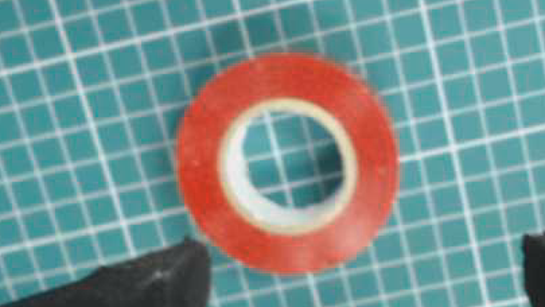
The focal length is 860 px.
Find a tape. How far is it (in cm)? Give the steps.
Position in the image: (272, 237)
Endpoints: (178, 163), (397, 163)
Apparent size = 397 - 178 = 219 px
Actual size ≈ 6.4 cm
Depth = focal length · actual size / apparent size = 860 · 6.4 / 219 = 25.1 cm
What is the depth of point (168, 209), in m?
0.268
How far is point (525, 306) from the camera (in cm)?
27.3
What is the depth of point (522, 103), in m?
0.258
